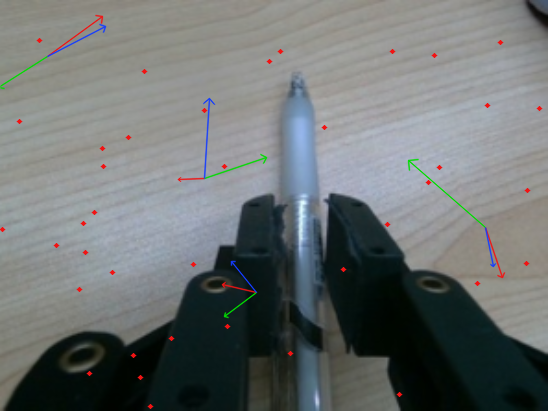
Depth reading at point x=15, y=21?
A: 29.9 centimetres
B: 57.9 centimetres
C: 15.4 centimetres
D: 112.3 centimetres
C
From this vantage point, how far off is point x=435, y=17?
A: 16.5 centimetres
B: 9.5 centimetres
A
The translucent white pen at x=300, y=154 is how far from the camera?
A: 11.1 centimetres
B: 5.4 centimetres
A
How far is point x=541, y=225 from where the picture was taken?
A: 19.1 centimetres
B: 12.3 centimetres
B
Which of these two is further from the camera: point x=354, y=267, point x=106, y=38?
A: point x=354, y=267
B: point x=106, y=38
B
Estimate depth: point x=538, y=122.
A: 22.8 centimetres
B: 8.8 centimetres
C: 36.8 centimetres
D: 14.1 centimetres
D
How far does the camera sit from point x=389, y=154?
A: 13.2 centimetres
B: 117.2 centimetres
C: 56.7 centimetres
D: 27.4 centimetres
A
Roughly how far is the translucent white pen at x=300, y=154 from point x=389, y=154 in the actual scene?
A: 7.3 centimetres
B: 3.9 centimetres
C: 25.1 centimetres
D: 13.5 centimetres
B
